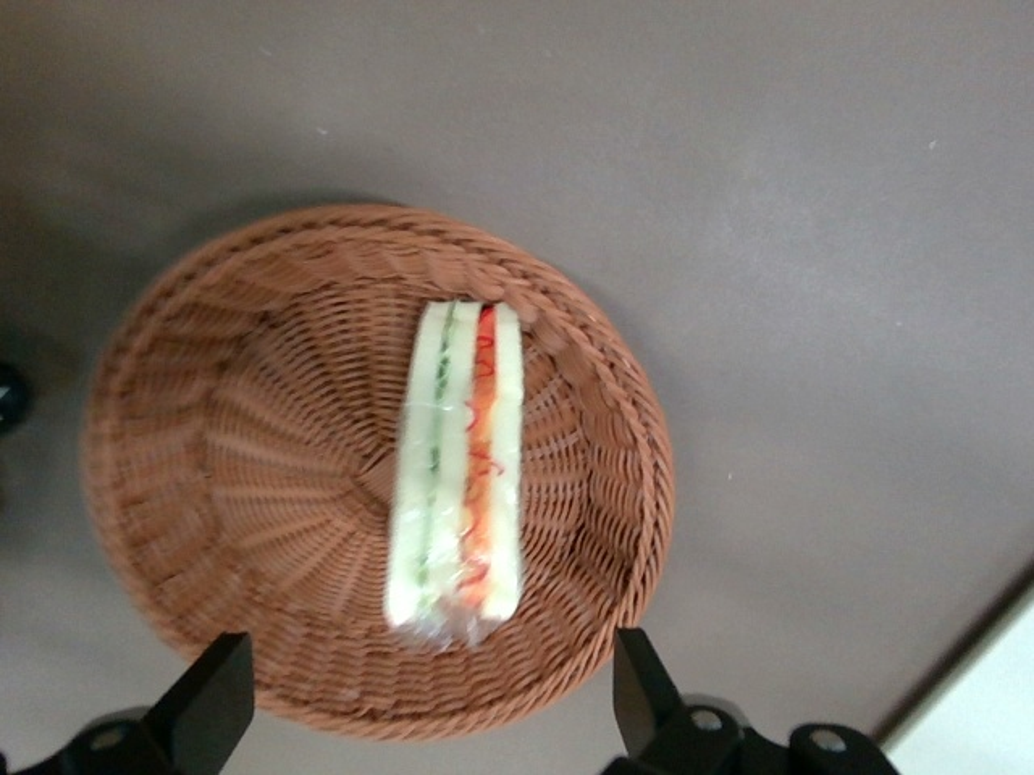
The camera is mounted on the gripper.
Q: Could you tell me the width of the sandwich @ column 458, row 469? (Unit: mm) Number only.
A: 51
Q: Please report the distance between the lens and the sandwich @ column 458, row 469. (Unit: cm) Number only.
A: 25.9
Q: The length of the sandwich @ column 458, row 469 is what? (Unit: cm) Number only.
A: 15.0
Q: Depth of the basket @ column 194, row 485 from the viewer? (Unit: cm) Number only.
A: 34.8
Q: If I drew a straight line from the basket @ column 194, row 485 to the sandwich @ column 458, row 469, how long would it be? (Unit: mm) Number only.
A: 181
